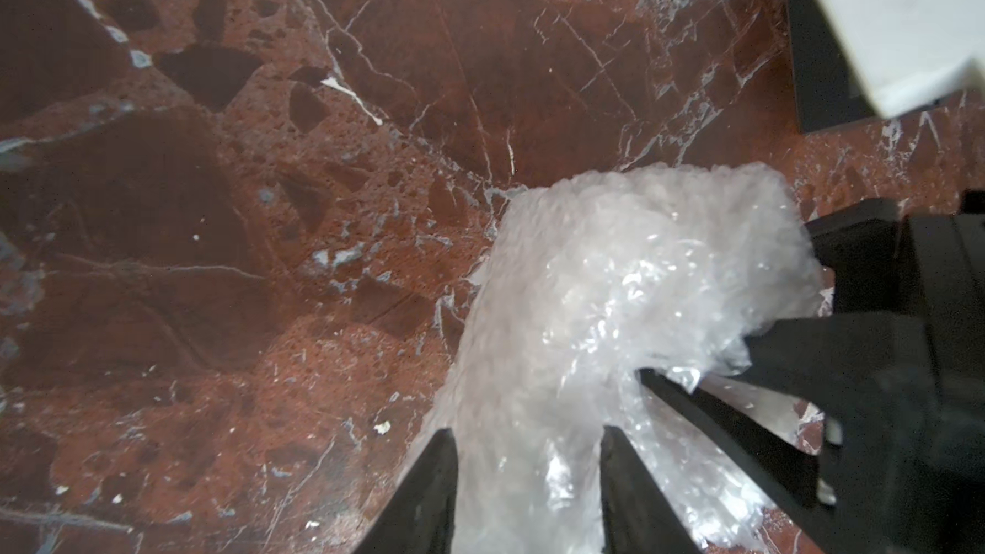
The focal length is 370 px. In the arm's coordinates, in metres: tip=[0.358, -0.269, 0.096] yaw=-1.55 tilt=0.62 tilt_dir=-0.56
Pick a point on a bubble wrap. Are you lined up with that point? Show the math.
Bubble wrap: pixel (645, 265)
Going straight down, the gripper lands at: (462, 361)
Gap right in the image: about 0.039 m
Gap up in the image: about 0.043 m
Image right, in the arm's axes = (cos(yaw), sin(yaw)) = (cos(-1.55), sin(-1.55)) = (0.021, -1.000)
Image up, in the arm's axes = (-sin(yaw), cos(yaw)) = (1.000, 0.021)
Move = gap right * image right + gap up * image up = 0.039 * (0.021, -1.000) + 0.043 * (1.000, 0.021) = (0.044, -0.038) m
Target = tip + move = (0.358, -0.269) + (0.044, -0.038) = (0.402, -0.307) m
Length of the move = sqrt(0.044^2 + (-0.038)^2) = 0.058 m
Lined up (within 0.02 m)? 0.058 >= 0.02, so no
